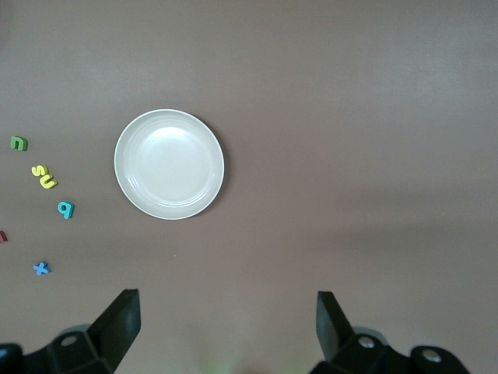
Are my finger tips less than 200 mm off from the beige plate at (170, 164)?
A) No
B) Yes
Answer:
A
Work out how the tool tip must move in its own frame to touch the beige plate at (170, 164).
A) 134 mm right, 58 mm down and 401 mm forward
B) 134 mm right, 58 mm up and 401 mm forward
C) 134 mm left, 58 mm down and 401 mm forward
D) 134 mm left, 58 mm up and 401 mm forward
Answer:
D
